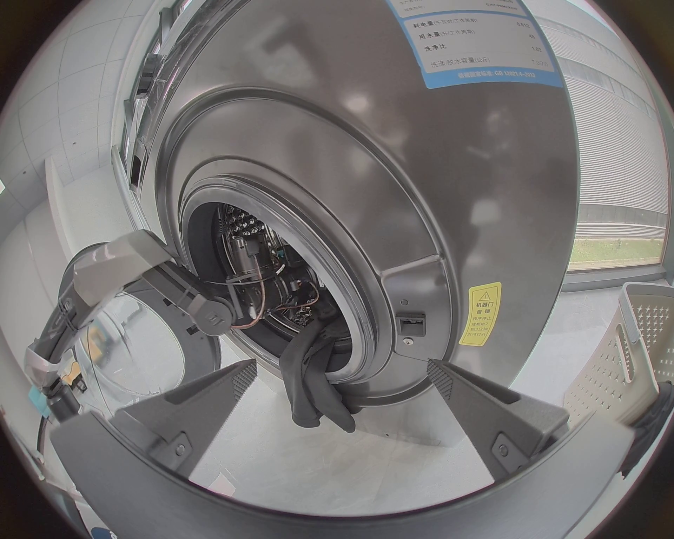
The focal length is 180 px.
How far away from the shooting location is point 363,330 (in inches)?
5.99

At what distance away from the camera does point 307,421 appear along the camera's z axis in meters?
0.246

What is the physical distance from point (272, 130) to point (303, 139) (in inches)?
0.93

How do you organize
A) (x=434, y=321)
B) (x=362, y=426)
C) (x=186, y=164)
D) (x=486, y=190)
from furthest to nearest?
(x=362, y=426)
(x=186, y=164)
(x=434, y=321)
(x=486, y=190)

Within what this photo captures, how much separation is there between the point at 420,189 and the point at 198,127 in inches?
7.18

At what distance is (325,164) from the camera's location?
0.092 m

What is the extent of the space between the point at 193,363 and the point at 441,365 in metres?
0.474

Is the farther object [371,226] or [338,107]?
[371,226]

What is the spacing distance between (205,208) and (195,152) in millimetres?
92

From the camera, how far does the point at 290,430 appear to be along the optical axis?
0.443m

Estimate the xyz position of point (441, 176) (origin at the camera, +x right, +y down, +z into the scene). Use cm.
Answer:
(4.5, -4.1, 6.8)

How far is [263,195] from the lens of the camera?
0.392 ft

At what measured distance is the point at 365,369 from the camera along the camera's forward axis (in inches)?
7.62

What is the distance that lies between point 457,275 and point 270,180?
0.433ft

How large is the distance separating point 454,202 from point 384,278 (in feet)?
0.213

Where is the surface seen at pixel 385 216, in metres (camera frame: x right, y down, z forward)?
(0.025, -0.029, 0.095)

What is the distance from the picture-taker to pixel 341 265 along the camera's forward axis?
0.128 metres

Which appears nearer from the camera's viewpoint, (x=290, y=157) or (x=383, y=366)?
(x=290, y=157)

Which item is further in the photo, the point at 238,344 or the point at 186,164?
the point at 238,344

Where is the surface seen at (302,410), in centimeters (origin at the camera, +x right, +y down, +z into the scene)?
(-5.8, 22.6, 24.6)

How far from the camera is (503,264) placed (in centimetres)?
7.3

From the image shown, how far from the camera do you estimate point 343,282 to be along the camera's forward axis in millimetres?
134

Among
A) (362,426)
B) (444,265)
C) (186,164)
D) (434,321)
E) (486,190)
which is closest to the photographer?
(486,190)
